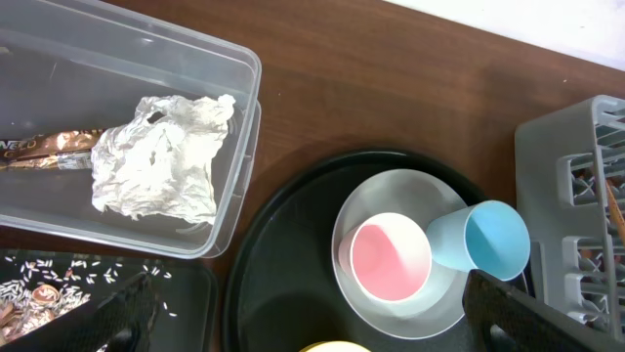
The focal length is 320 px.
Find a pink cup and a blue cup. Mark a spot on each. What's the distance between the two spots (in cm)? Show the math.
Pink cup: pixel (385, 253), depth ≈ 29.5 cm
Blue cup: pixel (479, 238), depth ≈ 34.5 cm
Offset across the image ≈ 11.4 cm
Depth offset = 34.5 - 29.5 = 5.0 cm
Distance = sqrt(offset across the image^2 + depth offset^2) = sqrt(11.4^2 + 5.0^2) = 12.4 cm
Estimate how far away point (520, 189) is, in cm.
43.2
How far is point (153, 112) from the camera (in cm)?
31.0
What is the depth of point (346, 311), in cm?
34.8
